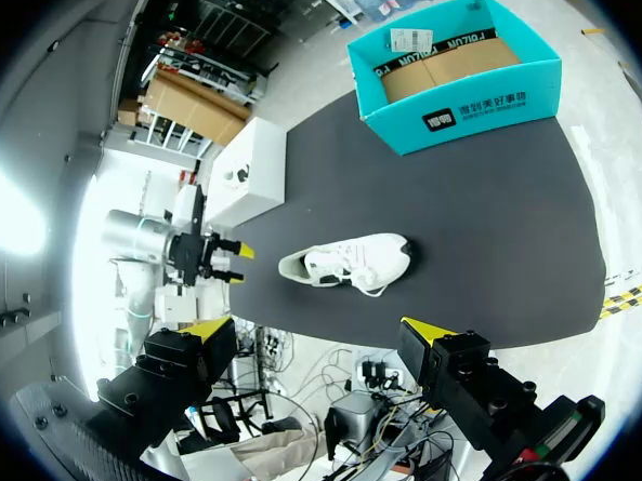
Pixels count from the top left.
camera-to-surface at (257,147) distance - 0.678m
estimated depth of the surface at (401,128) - 0.369m
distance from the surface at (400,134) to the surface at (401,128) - 0.023m
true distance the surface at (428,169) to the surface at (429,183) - 0.032m
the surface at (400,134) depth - 0.391m
